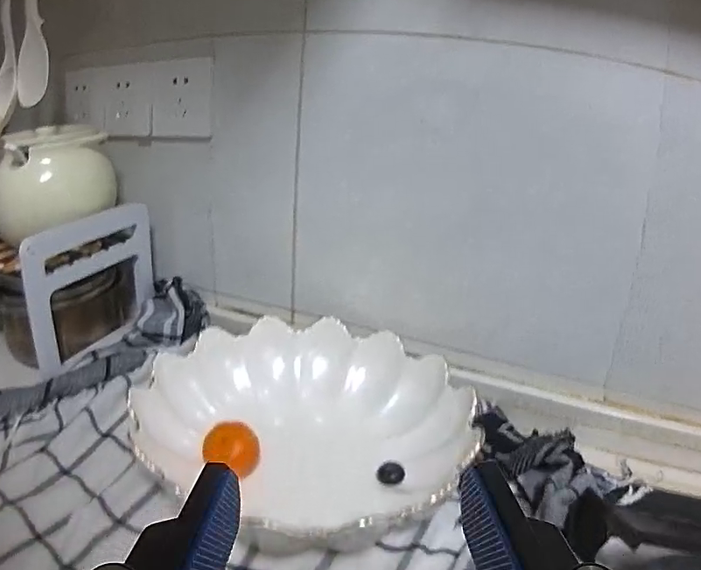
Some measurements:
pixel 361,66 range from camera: 47.6 centimeters
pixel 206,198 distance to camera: 59.1 centimeters
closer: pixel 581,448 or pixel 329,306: pixel 581,448
